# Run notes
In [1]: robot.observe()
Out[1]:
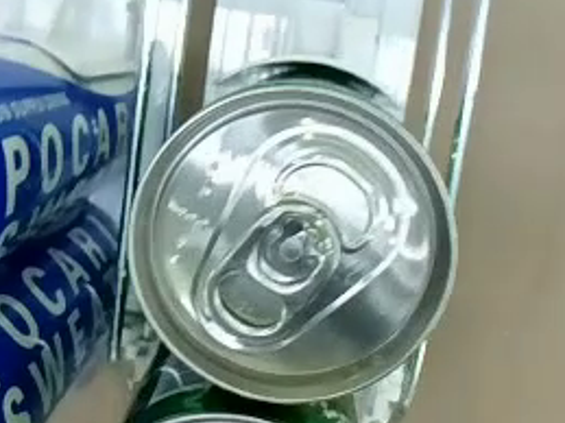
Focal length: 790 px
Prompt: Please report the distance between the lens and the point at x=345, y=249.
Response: 12.4 cm

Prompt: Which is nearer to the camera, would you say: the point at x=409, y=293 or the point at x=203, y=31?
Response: The point at x=409, y=293

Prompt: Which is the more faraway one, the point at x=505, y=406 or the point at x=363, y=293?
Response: The point at x=505, y=406

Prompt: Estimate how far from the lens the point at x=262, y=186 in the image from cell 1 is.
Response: 12.3 cm

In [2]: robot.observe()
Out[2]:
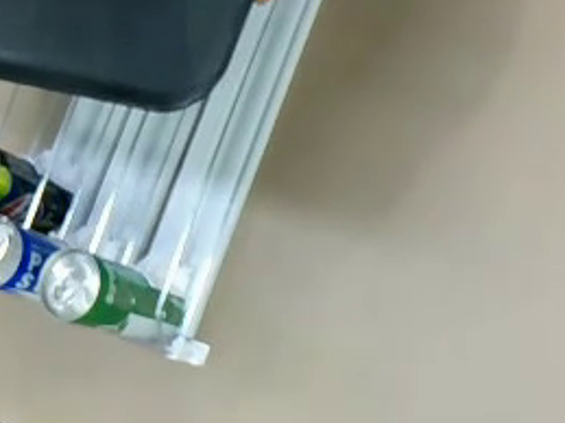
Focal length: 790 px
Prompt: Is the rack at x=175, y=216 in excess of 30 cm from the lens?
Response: Yep

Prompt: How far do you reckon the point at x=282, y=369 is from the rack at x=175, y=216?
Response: 16.1 cm

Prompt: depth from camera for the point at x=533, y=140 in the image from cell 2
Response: 58.5 cm

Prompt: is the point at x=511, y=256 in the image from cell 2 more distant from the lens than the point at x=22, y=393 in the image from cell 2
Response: Nope

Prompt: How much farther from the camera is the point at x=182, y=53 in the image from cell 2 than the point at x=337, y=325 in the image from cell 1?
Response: 31.5 cm

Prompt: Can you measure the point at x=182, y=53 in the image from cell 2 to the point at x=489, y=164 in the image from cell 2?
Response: 26.8 cm

